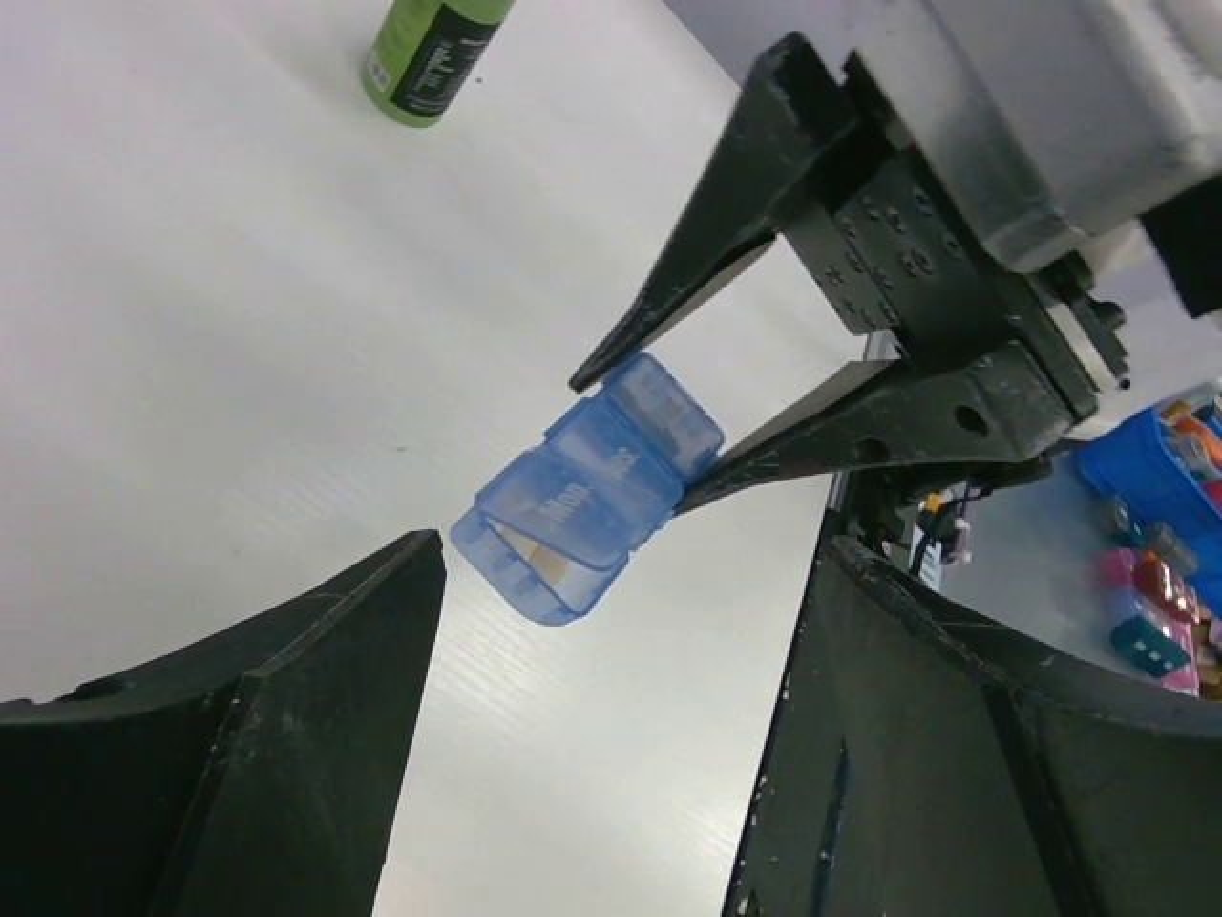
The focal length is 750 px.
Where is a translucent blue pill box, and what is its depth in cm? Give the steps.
Pixel: (548, 533)
Edges: (545, 442), (643, 544)
Size in the image = sqrt((643 - 545)^2 + (544 - 442)^2) = 141 px
Physical size: about 3.6 cm
Distance = focal length * physical size / size in the image = 750 * 3.6 / 141 = 19.1 cm
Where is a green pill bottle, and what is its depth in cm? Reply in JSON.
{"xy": [430, 42], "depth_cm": 37.9}
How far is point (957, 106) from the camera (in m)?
0.087
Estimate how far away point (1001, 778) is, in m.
0.075
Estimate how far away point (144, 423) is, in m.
0.296
